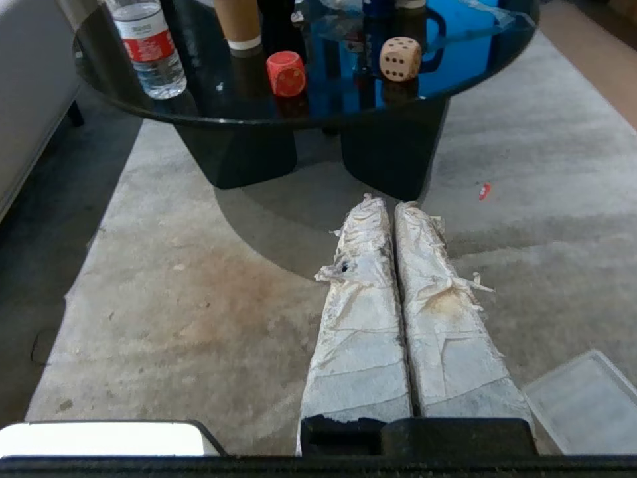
[request] Tell me how wide the beige die at [400, 60] is.
[reply] 62 mm
[request] how wide is the red die at [285, 67], more than 30 mm?
[reply] Yes
